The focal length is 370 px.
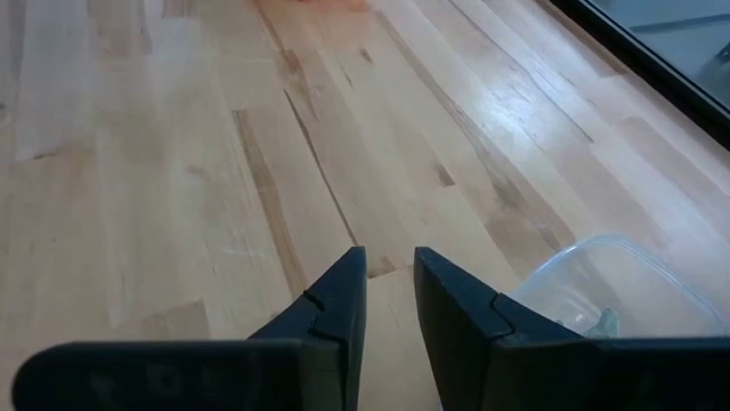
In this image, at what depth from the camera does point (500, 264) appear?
0.230 meters

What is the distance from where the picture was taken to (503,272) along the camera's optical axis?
0.228 metres

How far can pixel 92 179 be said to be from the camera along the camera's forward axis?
223 millimetres

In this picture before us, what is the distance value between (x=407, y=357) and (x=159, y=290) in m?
0.133

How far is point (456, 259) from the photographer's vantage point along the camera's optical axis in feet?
0.749

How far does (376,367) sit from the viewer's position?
0.186 metres

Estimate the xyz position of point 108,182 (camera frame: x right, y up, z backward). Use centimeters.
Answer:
(-15.4, 1.3, -22.4)

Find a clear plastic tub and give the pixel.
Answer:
[603, 290]

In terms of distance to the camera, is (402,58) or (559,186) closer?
(559,186)

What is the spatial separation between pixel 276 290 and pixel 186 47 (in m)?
0.228

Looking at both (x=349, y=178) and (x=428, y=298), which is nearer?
(x=428, y=298)

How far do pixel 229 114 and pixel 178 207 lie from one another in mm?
83

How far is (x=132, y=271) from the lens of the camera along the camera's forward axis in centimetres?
19.6

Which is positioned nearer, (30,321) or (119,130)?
(30,321)

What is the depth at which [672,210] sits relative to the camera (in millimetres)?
279

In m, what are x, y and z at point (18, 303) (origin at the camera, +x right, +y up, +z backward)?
(-0.167, -0.048, -0.179)

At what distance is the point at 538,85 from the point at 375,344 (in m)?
0.288

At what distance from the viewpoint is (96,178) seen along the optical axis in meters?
0.224
